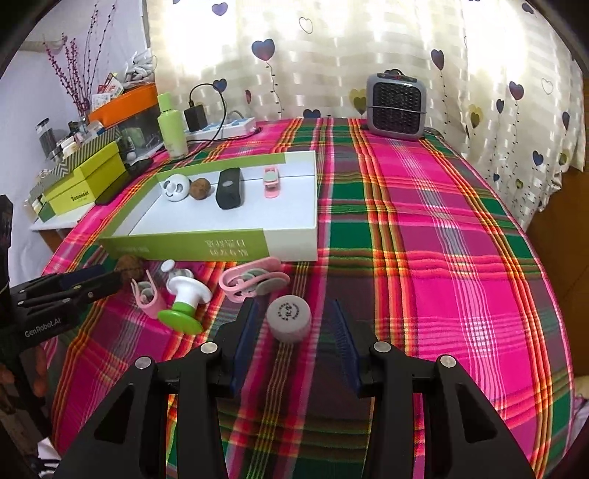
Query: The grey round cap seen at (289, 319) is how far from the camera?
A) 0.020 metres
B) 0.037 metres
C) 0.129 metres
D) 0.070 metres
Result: C) 0.129 metres
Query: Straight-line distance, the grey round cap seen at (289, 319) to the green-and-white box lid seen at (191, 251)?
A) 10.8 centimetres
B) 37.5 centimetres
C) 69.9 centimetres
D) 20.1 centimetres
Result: A) 10.8 centimetres
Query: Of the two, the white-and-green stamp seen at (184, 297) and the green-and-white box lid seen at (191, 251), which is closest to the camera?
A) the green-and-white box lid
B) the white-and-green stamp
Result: B) the white-and-green stamp
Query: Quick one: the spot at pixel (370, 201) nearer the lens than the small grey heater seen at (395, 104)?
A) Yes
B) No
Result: A) Yes
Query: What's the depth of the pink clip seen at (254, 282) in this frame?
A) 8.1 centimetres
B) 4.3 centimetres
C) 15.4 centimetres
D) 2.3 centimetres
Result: C) 15.4 centimetres
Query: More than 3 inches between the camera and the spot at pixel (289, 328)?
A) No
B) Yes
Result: B) Yes
